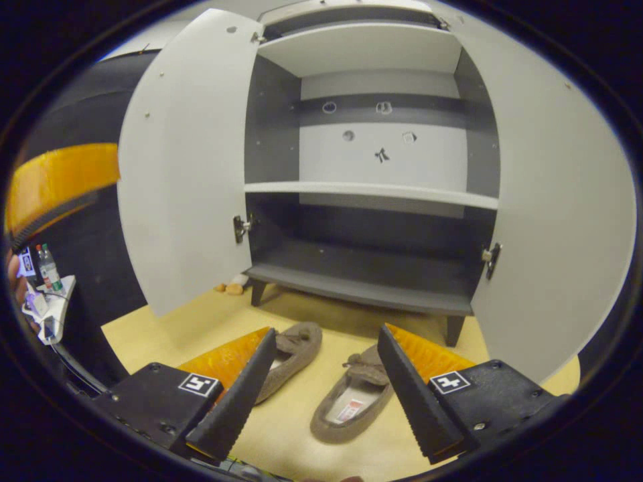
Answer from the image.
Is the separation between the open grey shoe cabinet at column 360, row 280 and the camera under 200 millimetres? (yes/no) No.
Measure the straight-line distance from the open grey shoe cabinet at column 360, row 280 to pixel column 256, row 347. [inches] ~11.6 inches.
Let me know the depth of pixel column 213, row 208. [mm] ~344 millimetres.
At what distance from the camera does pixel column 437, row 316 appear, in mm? ~420 millimetres.
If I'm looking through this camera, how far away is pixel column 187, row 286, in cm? ~30.4 centimetres.
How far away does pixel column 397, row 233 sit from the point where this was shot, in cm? ~56.5 centimetres.
